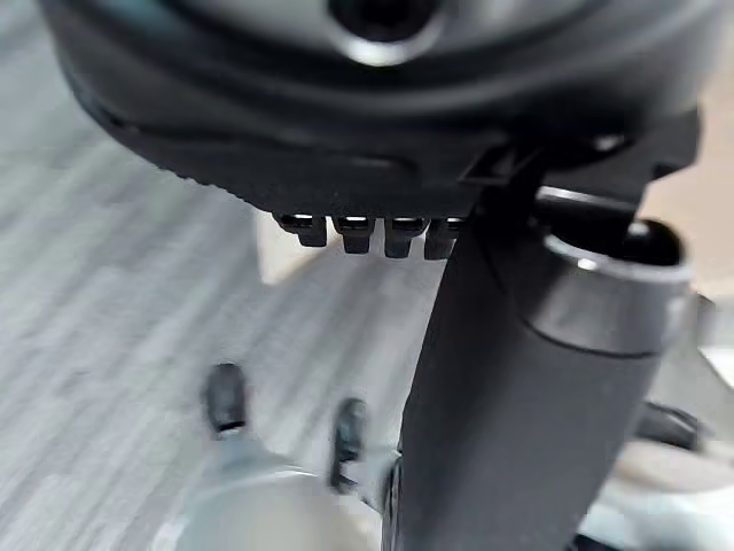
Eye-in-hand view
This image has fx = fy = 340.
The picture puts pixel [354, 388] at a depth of 73.0 centimeters.
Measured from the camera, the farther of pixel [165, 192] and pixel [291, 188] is pixel [165, 192].
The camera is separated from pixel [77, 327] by 54.5 centimeters.
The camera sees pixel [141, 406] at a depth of 56.8 centimeters.
